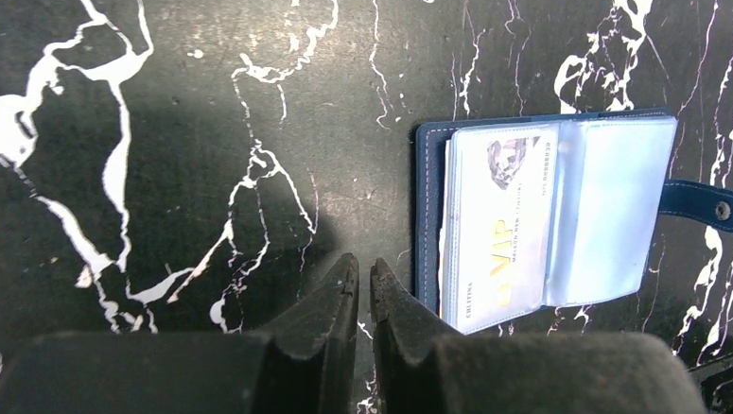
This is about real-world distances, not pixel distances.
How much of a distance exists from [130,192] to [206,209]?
24 millimetres

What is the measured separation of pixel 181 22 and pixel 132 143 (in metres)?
0.04

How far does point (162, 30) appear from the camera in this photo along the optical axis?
12.8 centimetres

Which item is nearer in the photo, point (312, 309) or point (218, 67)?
point (312, 309)

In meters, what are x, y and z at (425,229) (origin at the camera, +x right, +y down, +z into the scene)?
(0.025, 0.010, 0.175)

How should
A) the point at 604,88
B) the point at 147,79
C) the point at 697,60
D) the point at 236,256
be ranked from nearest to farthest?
the point at 147,79 < the point at 236,256 < the point at 604,88 < the point at 697,60

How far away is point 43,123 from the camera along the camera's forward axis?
122mm

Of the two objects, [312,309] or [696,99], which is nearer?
[312,309]

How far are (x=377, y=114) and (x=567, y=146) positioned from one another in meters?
0.09

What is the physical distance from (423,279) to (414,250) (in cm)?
1.4

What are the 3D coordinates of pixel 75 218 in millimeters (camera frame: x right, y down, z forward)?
(-93, 4, 130)

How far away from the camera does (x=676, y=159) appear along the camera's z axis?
238 millimetres

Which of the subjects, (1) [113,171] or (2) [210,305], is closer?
(1) [113,171]

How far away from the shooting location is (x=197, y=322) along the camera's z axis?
0.15 metres

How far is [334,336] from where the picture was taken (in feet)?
0.28

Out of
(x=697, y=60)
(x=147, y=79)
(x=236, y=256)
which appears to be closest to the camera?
(x=147, y=79)

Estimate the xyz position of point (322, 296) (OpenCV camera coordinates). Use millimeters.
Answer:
(-11, 23, 103)

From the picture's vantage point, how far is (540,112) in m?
0.19

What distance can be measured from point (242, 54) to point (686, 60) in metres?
0.23

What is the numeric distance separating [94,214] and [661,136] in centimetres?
25.0

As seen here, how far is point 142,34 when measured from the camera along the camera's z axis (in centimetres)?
12.6

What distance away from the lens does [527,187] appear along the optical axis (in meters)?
0.18

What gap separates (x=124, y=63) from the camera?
12.6 centimetres
